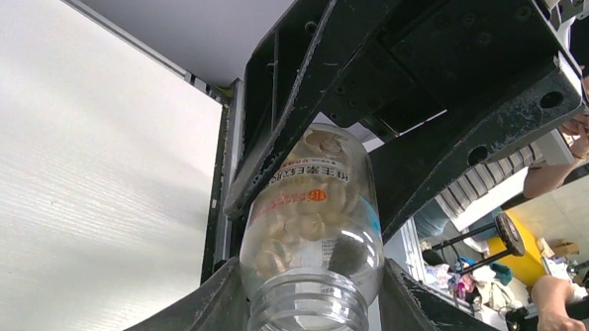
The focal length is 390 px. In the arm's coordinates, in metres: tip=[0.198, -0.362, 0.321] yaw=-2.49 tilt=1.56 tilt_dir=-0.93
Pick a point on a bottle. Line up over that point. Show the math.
Bottle: pixel (311, 253)
Going straight down, the gripper lands at: (315, 265)
Error right in the picture ≈ -0.020 m
Error up in the picture ≈ -0.013 m (measured parallel to the ground, though from here the point appears above the landing spot)
Picture right, in the arm's axes = (cos(yaw), sin(yaw)) = (cos(-2.49), sin(-2.49)) = (-0.795, -0.606)
Picture up, in the arm's axes = (-sin(yaw), cos(yaw)) = (0.606, -0.795)
Move = error right · picture right + error up · picture up = -0.020 · (-0.795, -0.606) + (-0.013) · (0.606, -0.795) = (0.008, 0.022) m
New position = tip + move = (0.198, -0.362) + (0.008, 0.022) = (0.206, -0.340) m
Distance to move = √(0.008² + 0.022²) = 0.023 m
Lined up already (within 0.02 m)? 0.023 ≥ 0.02, so no
